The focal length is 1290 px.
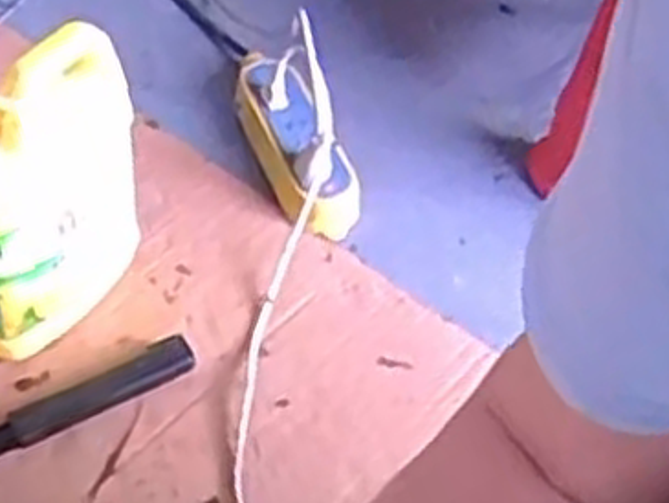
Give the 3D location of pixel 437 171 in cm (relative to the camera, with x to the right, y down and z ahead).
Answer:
(8.4, -6.6, 106.2)

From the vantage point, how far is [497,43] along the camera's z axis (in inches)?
46.14

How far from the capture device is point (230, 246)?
98.8cm

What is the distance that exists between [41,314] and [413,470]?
1.471 feet

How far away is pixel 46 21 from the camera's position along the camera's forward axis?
3.810ft

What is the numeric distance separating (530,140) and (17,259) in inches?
18.92

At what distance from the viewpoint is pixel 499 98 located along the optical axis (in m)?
1.129

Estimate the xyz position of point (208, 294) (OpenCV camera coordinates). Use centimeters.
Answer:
(-9.4, 3.2, 95.7)

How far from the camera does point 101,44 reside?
31.77 inches

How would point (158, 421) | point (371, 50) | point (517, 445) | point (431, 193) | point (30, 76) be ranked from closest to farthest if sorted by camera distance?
point (517, 445)
point (30, 76)
point (158, 421)
point (431, 193)
point (371, 50)

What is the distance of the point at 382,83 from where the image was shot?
1134 millimetres

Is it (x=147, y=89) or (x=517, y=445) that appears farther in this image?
(x=147, y=89)

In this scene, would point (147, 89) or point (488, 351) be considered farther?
point (147, 89)

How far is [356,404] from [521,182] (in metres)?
0.262

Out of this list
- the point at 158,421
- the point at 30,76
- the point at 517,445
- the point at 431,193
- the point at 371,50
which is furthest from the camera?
the point at 371,50

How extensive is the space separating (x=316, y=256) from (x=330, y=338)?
0.080 meters

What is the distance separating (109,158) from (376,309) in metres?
0.239

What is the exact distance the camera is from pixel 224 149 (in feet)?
3.488

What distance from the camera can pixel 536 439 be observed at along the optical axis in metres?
0.467

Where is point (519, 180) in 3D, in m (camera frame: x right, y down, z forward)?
(0.151, -0.058, 1.063)

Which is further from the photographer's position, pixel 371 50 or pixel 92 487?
pixel 371 50

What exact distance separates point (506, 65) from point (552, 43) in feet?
0.177

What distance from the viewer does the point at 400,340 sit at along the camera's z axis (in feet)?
3.087
